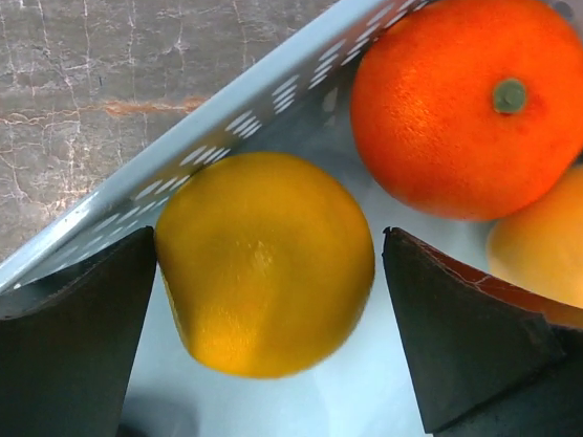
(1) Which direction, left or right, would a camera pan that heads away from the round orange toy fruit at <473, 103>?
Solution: left
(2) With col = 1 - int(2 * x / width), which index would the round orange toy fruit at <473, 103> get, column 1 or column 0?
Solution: column 0
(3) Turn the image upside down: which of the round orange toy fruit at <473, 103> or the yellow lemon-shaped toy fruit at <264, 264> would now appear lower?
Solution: the round orange toy fruit
